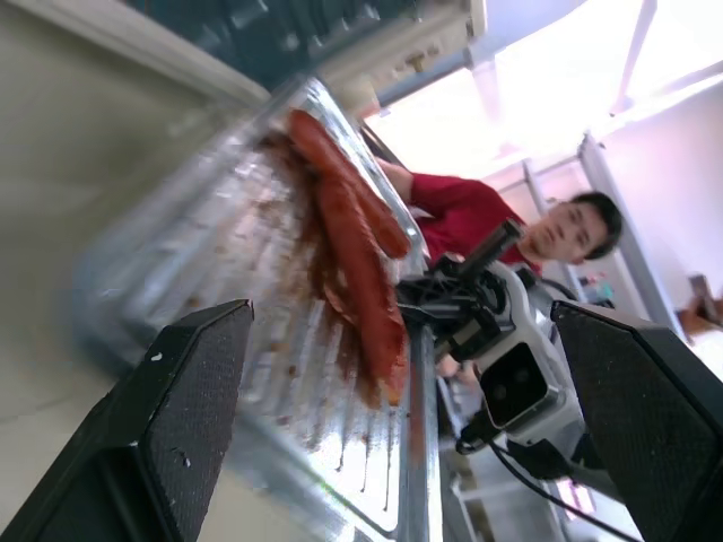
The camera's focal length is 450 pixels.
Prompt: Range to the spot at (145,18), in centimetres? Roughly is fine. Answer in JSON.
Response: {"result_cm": 21}

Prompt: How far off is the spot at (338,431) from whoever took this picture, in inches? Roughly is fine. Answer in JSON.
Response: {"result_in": 6}

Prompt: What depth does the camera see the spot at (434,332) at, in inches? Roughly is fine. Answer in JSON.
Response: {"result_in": 10}

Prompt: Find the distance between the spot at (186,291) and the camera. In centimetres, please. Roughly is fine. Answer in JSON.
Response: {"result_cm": 11}

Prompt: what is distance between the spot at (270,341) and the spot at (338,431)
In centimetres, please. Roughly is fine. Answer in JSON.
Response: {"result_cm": 4}

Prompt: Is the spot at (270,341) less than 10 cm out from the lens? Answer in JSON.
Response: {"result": false}

